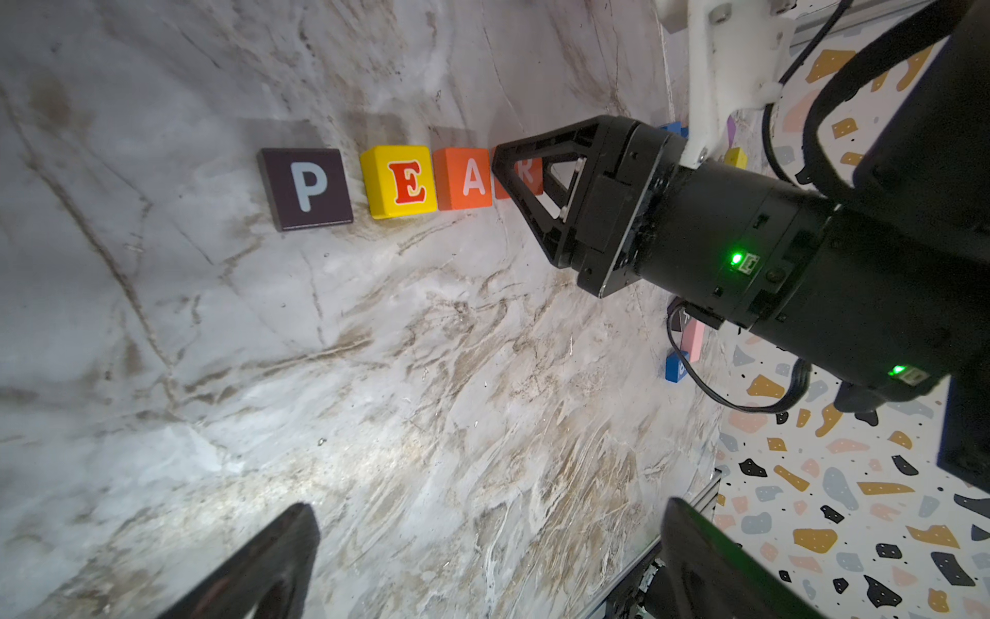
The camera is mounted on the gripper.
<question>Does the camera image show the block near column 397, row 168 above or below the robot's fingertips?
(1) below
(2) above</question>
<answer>2</answer>
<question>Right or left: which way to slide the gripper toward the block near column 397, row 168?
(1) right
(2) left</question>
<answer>2</answer>
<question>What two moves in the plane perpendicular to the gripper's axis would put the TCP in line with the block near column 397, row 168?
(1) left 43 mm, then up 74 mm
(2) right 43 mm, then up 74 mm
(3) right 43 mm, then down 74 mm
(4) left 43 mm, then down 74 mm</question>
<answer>1</answer>
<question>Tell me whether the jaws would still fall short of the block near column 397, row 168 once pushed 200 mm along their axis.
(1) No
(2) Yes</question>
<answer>1</answer>
